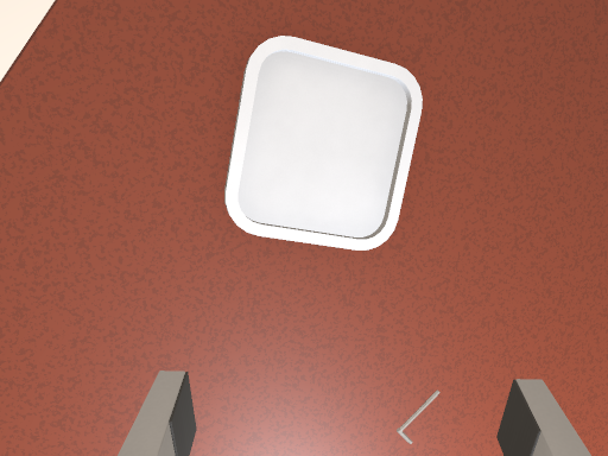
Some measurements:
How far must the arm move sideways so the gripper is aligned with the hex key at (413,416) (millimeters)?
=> Just about 71 mm right.
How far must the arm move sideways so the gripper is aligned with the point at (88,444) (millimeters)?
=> Just about 162 mm left.
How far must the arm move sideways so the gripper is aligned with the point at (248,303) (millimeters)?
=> Just about 56 mm left.
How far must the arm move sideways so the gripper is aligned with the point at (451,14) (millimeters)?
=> Just about 84 mm right.
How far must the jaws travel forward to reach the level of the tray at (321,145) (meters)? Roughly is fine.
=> Around 0.22 m forward.
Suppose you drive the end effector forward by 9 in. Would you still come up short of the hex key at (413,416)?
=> nope
